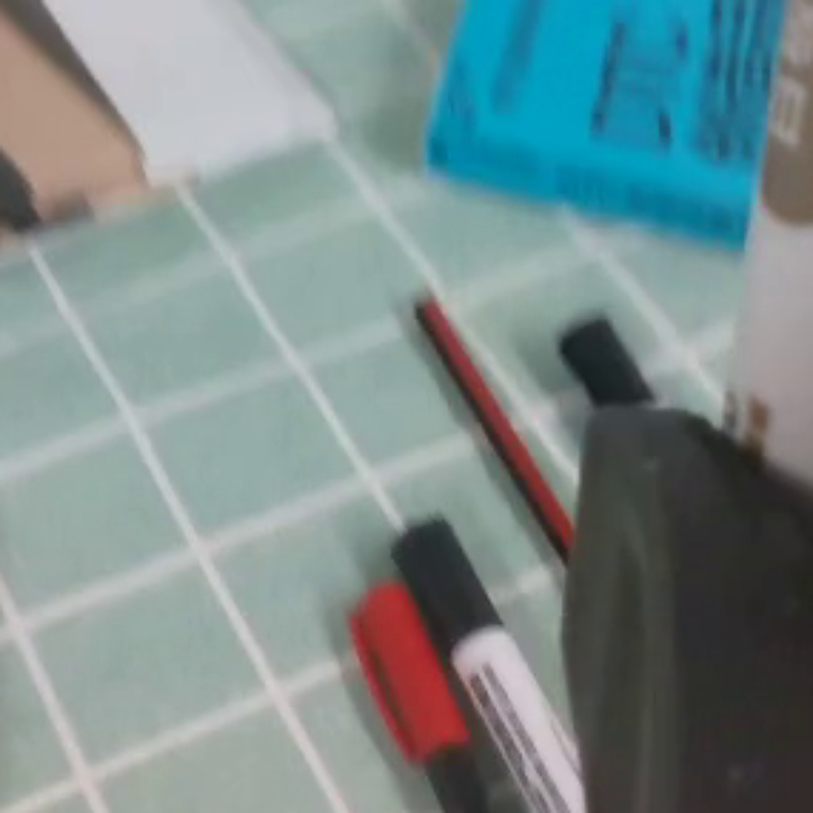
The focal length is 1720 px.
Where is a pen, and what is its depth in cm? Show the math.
Location: (397, 660)
Endpoints: (391, 732), (459, 702)
Size in the image = sqrt((459 - 391)^2 + (732 - 702)^2) = 74 px
Physical size: about 1.7 cm
Distance = focal length * physical size / size in the image = 1720 * 1.7 / 74 = 39.5 cm
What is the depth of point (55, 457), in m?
0.447
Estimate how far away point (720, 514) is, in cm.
9.6
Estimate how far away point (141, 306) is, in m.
0.482
